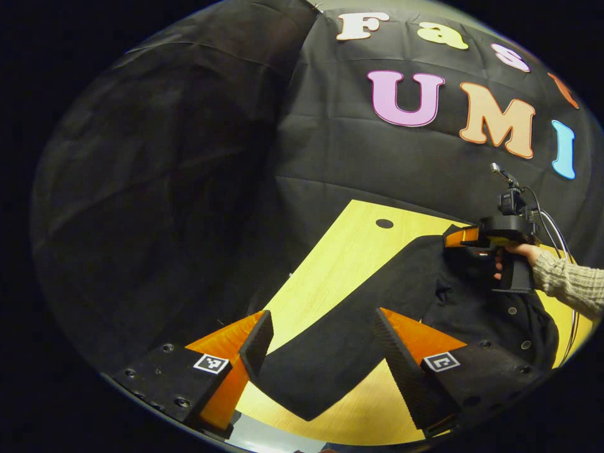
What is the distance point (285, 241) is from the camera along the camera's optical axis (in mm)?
1042

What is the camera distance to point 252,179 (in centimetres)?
68.5

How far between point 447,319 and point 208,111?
2.329ft

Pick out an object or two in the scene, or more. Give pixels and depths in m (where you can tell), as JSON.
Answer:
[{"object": "knitted sleeve", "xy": [576, 283]}, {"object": "black booth wall", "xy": [362, 163], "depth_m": 0.743}, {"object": "black buttoned garment", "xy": [488, 308]}, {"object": "wooden table", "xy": [350, 251], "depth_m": 0.411}]

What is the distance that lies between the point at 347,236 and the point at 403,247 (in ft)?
0.447

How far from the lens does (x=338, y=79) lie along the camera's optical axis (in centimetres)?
61.8

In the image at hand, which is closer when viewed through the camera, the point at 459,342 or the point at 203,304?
the point at 459,342

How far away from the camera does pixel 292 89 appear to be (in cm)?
68.2

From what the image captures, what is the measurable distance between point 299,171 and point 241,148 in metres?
0.329

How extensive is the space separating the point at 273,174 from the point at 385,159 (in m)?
0.477

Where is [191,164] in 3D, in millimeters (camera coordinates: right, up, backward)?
(-272, 169, -410)

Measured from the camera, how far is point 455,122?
1.521 ft

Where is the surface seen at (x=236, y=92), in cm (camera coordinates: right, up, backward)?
(-20.9, 44.8, -44.3)

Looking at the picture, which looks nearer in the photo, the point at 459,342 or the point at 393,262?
the point at 459,342

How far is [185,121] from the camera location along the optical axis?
34.0 cm

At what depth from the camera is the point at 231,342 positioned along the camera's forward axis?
0.090 meters

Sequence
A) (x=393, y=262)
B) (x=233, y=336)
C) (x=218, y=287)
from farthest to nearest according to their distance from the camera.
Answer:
(x=218, y=287) > (x=393, y=262) > (x=233, y=336)

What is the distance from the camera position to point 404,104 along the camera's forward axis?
0.547m
